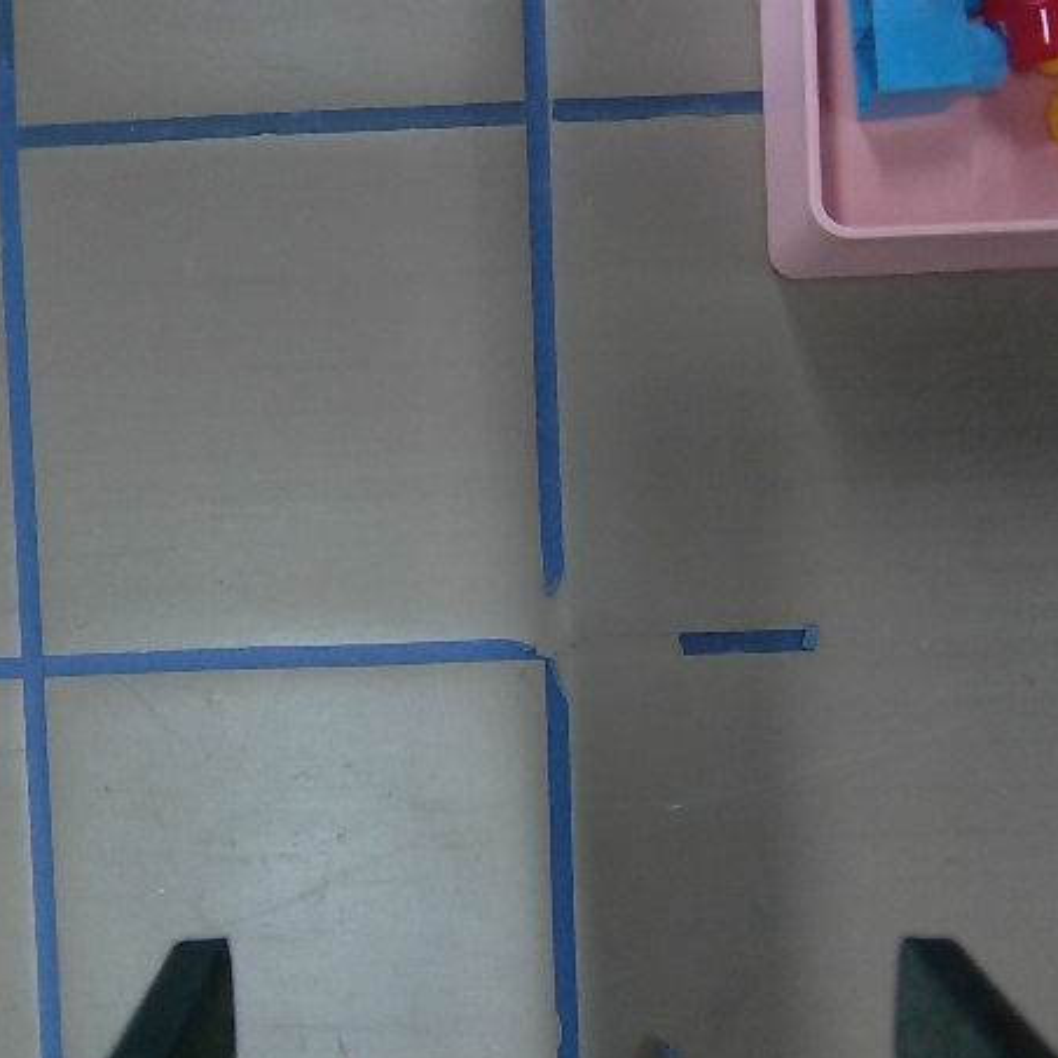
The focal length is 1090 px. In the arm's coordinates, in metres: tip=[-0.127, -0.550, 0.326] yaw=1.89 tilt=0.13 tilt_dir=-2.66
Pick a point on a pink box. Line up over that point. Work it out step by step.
Pink box: pixel (967, 186)
Spot straight below the gripper: (537, 700)
Gap right in the image ≈ 0.192 m
Gap up in the image ≈ 0.225 m
Image right, in the arm's axes = (cos(yaw), sin(yaw)) = (cos(1.89), sin(1.89)) = (-0.314, 0.949)
Image up, in the arm's axes = (-sin(yaw), cos(yaw)) = (-0.949, -0.314)
Move = gap right × image right + gap up × image up = 0.192 × (-0.314, 0.949) + 0.225 × (-0.949, -0.314) = (-0.274, 0.112) m
Target = tip + move = (-0.127, -0.550) + (-0.274, 0.112) = (-0.401, -0.438) m
Distance to move = √((-0.274)² + 0.112²) = 0.296 m
Lined up to begin with (within 0.02 m)? 0.296 ≥ 0.02, so no
